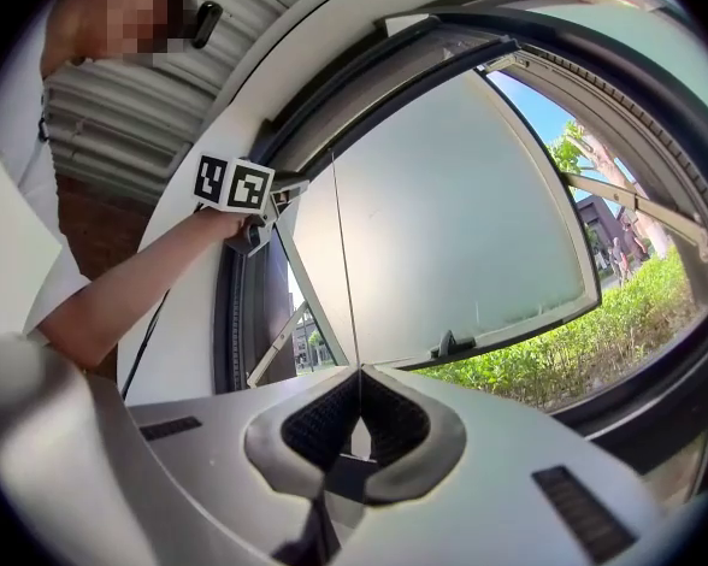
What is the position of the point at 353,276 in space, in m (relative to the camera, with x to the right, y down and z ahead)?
(-0.002, -0.020, 0.563)

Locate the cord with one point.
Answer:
(343, 255)

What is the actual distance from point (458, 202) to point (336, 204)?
354 millimetres

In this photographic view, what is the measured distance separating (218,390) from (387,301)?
50.7 centimetres

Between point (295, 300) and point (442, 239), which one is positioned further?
point (295, 300)

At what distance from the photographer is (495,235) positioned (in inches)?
13.79

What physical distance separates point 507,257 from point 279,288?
0.68m

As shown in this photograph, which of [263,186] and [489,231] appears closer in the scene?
[263,186]

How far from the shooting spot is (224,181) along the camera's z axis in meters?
0.17

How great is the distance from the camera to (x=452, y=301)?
16.97 inches

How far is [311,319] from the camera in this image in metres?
0.64

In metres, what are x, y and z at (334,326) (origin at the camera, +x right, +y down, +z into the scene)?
(-0.071, 0.157, 0.641)

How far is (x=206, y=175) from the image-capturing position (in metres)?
0.17

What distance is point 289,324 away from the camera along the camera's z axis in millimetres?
560

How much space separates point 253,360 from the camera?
0.43 meters

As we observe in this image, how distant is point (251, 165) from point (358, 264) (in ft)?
1.31

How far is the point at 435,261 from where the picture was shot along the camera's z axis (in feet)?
1.43
